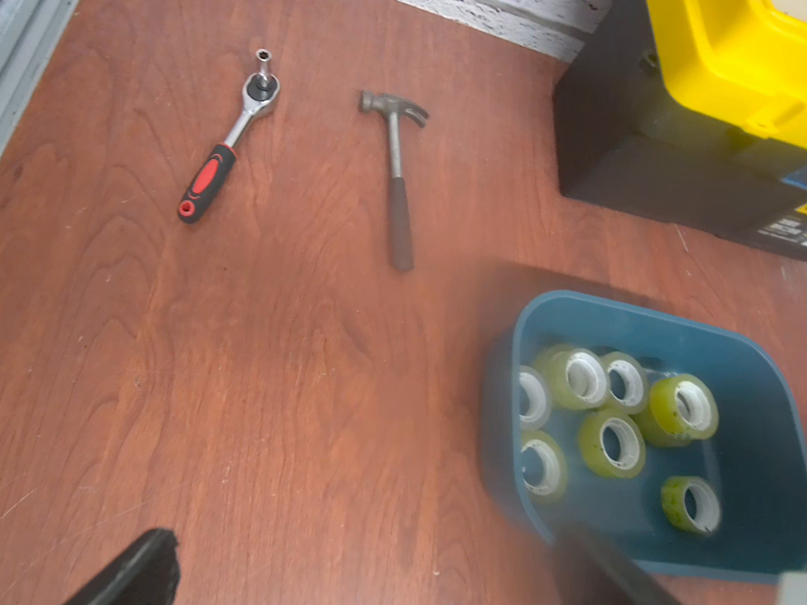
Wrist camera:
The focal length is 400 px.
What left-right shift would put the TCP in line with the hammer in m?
right: 0.017m
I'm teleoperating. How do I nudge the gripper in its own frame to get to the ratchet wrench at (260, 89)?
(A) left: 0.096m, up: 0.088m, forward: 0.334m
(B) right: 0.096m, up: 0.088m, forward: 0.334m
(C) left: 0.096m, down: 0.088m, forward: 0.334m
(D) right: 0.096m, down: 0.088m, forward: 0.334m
(A)
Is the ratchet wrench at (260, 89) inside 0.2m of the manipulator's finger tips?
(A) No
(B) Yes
(A)
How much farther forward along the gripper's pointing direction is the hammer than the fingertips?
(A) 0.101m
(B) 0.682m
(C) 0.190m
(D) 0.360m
(D)
